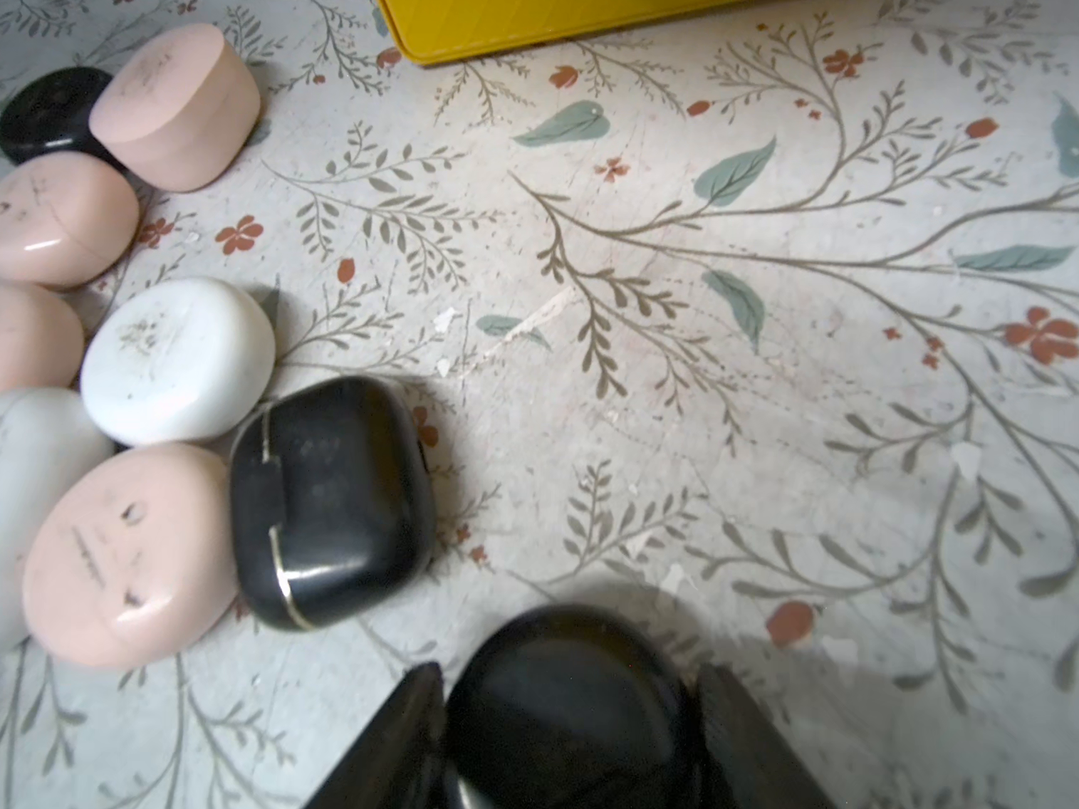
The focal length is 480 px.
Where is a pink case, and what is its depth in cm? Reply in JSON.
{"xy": [125, 555], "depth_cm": 10.8}
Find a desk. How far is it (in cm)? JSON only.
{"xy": [873, 415], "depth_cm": 11.9}
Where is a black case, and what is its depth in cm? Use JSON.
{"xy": [562, 748], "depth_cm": 7.8}
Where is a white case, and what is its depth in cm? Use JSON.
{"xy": [177, 359], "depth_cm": 12.7}
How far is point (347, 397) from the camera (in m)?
0.115
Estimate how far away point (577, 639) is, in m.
0.086
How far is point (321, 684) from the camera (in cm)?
11.3
